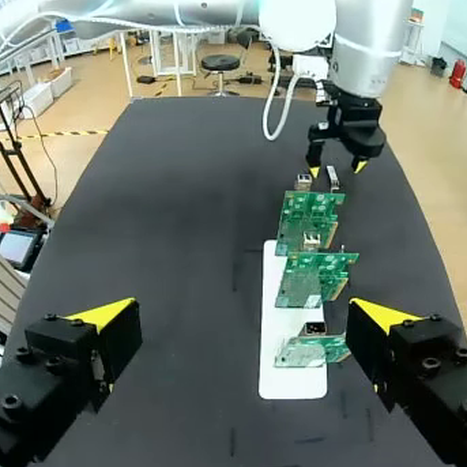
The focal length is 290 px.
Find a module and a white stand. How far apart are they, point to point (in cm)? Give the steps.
Module: pixel (309, 215), depth ≈ 32.2 cm
White stand: pixel (282, 324), depth ≈ 33.8 cm
Difference in the image plane ≈ 14.1 cm
Depth difference = 33.8 - 32.2 = 1.6 cm
Straight-line distance = √(difference in the image plane² + depth difference²) = √(14.1² + 1.6²) = 14.2 cm
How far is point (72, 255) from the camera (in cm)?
38.9
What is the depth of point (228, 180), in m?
0.52
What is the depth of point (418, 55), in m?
3.62
